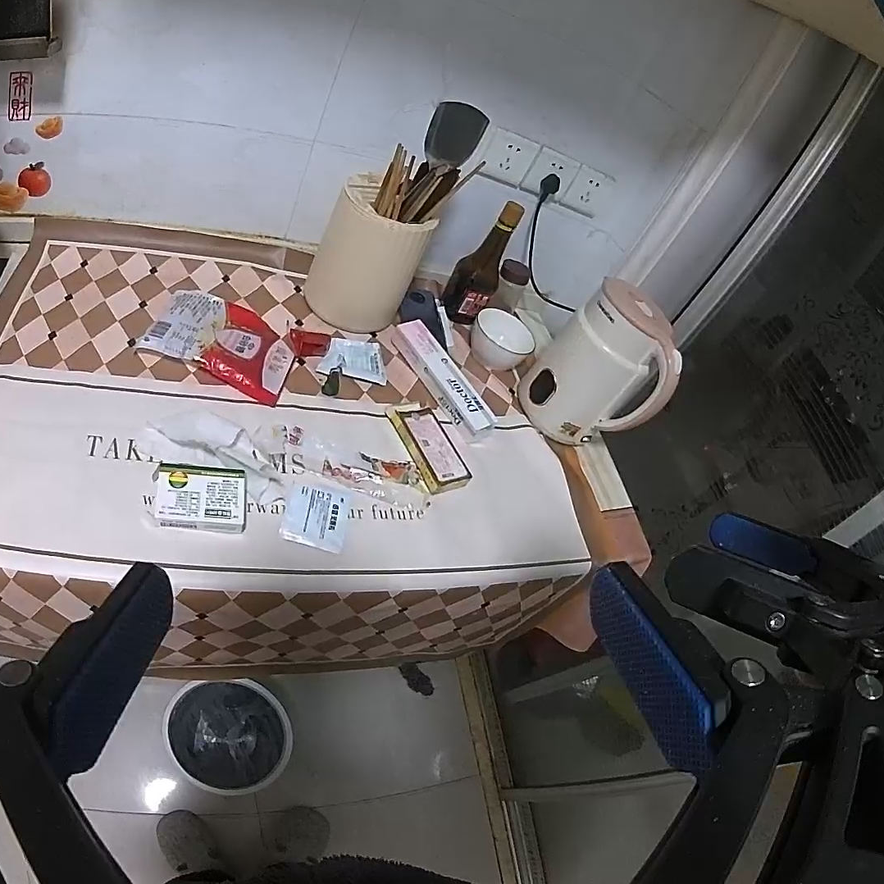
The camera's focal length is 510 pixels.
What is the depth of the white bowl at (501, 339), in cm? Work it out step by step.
Real size ≈ 11.0 cm
Edges: (476, 316), (521, 361)
Size in pixels = √((521 − 476)² + (361 − 316)²) = 64 px
Depth = focal length × real size / size in pixels = 510 × 11.0 / 64 = 87.7 cm
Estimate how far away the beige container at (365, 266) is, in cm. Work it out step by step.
Real size ≈ 14.9 cm
Edges: (323, 236), (413, 276)
Size in pixels = √((413 − 323)² + (276 − 236)²) = 98 px
Depth = focal length × real size / size in pixels = 510 × 14.9 / 98 = 77.5 cm
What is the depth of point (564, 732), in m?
1.001
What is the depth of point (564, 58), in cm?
60.6
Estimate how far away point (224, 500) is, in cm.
54.5
